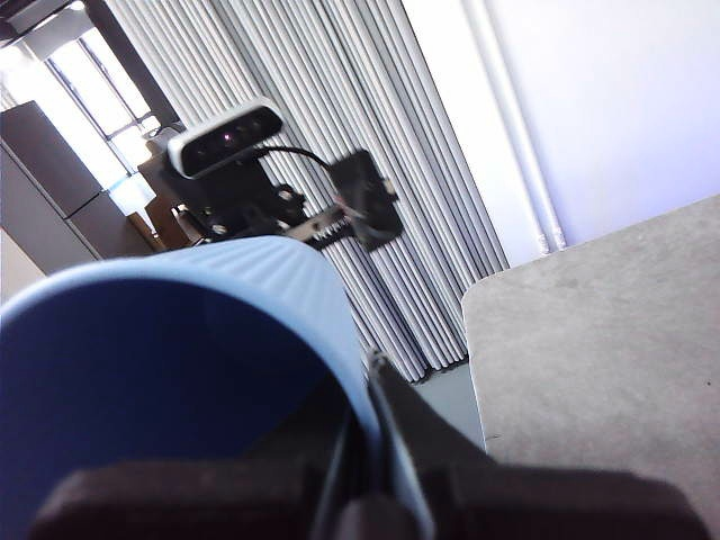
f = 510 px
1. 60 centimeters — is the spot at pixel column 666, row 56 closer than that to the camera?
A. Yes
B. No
B.
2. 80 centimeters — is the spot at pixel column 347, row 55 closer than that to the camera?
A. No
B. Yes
A.
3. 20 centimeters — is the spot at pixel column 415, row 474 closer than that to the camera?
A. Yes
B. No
A.
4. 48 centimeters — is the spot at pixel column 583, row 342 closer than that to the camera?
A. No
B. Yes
A.
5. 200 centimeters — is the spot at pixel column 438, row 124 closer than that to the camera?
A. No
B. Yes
B.
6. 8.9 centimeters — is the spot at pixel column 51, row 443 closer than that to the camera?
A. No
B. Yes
A.
